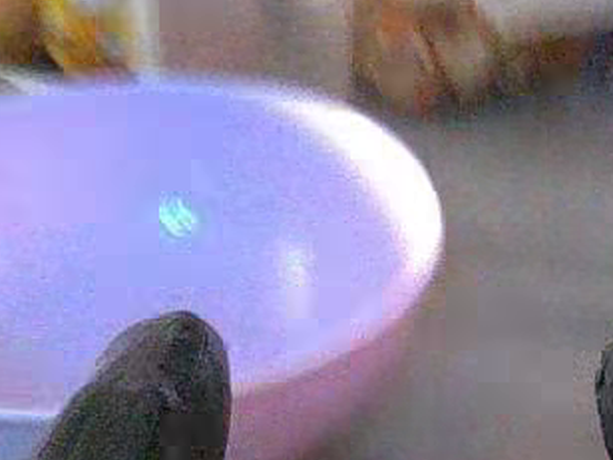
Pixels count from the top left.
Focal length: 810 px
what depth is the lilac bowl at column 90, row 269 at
I'd say 22.9 centimetres.

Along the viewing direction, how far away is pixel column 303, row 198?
22.8 centimetres from the camera.

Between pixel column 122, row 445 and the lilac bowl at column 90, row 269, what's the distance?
approx 16.8 centimetres

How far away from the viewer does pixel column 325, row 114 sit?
Looks like 22.6 centimetres.

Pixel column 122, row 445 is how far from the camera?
Pixel column 122, row 445 sits about 6.8 centimetres away.

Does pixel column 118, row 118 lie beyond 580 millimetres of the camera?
No.

